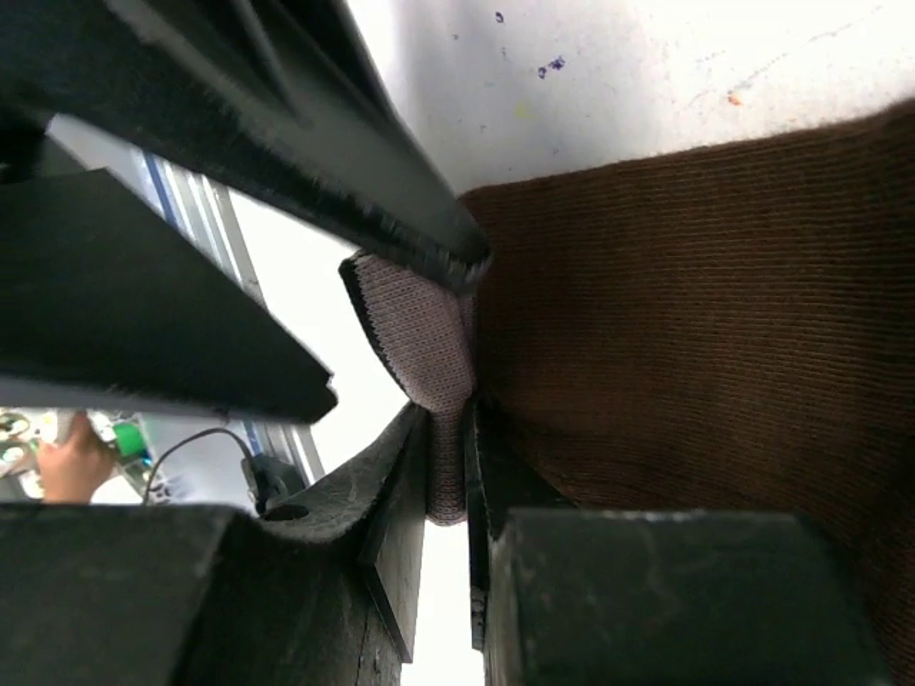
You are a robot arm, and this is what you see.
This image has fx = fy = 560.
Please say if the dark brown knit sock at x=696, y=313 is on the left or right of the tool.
right
